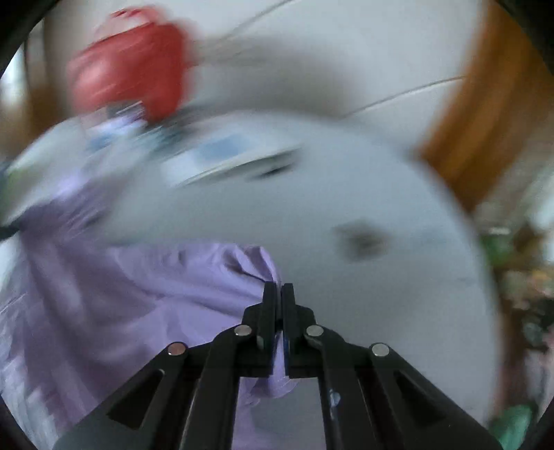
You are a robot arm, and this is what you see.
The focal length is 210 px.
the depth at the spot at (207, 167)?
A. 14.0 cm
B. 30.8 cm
B.
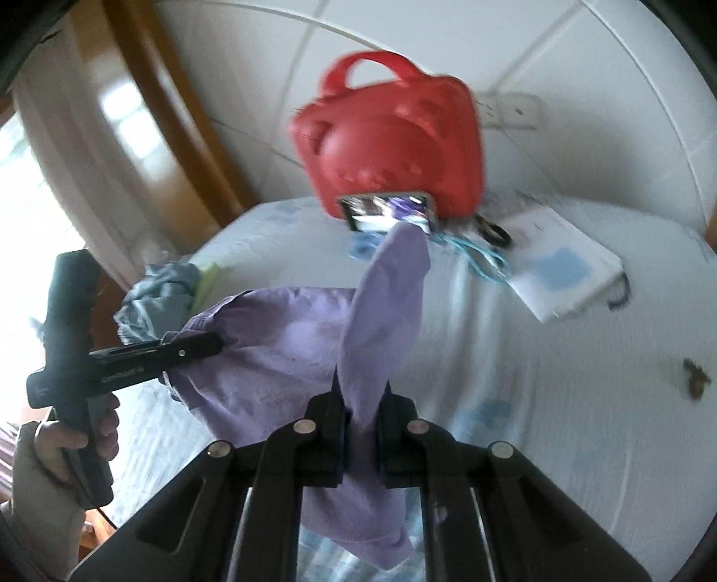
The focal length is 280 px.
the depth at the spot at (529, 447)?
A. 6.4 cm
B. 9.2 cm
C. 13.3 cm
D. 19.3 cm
D.
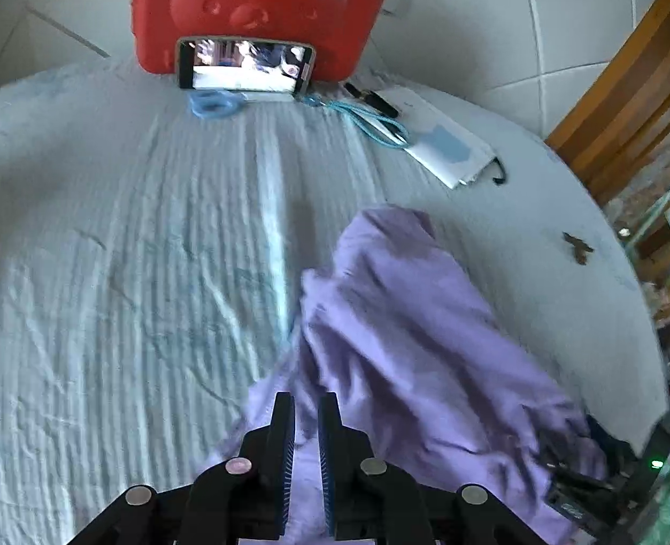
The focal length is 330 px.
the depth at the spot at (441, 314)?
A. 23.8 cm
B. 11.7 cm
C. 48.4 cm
A.
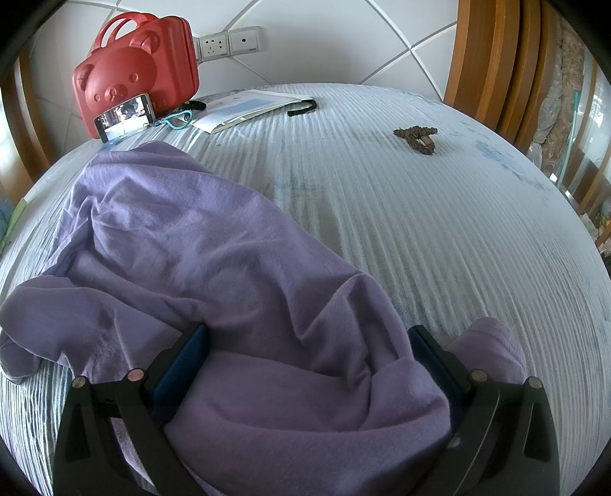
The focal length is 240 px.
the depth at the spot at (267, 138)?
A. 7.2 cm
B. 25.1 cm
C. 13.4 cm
B.
